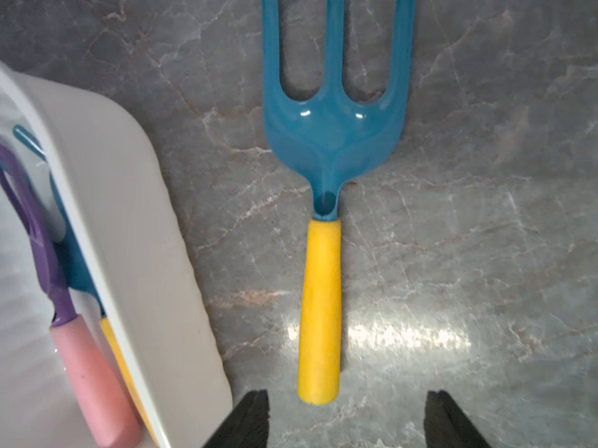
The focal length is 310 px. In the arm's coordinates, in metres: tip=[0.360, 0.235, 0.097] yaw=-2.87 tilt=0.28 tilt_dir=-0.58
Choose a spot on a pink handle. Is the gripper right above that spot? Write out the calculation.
Pink handle: pixel (100, 393)
Spot straight below the gripper: (372, 294)
Offset right in the image ≈ -0.175 m
Offset up in the image ≈ -0.073 m
Image right, in the arm's axes = (cos(yaw), sin(yaw)) = (cos(-2.87), sin(-2.87)) = (-0.963, -0.268)
Image up, in the arm's axes = (-sin(yaw), cos(yaw)) = (0.268, -0.963)
Move = offset right · image right + offset up · image up = -0.175 · (-0.963, -0.268) + (-0.073) · (0.268, -0.963) = (0.149, 0.117) m
New position = tip + move = (0.360, 0.235) + (0.149, 0.117) = (0.509, 0.352) m
Length of the move = √(0.149² + 0.117²) = 0.189 m
Lined up (within 0.02 m)? 0.189 ≥ 0.02, so no
